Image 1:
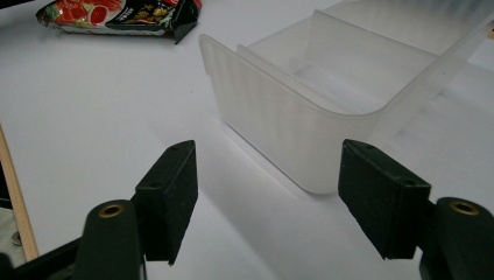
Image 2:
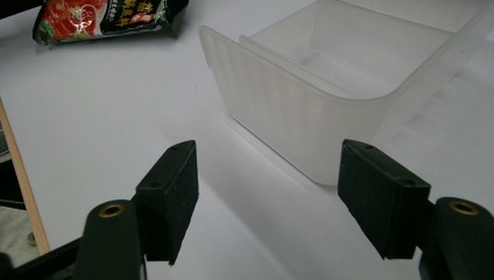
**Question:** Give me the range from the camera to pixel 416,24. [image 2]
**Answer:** It's 7.7 inches away.

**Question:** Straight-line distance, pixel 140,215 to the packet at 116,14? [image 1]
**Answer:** ~15.3 inches

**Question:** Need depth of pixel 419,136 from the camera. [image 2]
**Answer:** Pixel 419,136 sits about 8.1 inches away.

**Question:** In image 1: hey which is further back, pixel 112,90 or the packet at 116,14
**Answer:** It's the packet at 116,14.

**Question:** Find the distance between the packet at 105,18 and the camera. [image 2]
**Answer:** Maybe 13.5 inches.

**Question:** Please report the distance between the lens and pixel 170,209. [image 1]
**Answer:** Roughly 2.7 inches.

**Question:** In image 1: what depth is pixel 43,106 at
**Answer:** Depth: 10.5 inches.

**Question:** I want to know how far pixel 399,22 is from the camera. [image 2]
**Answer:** 8.1 inches.

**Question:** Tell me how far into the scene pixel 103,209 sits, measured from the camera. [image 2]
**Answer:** It's roughly 2.6 inches from the lens.

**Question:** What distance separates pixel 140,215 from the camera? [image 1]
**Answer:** Depth: 2.7 inches.

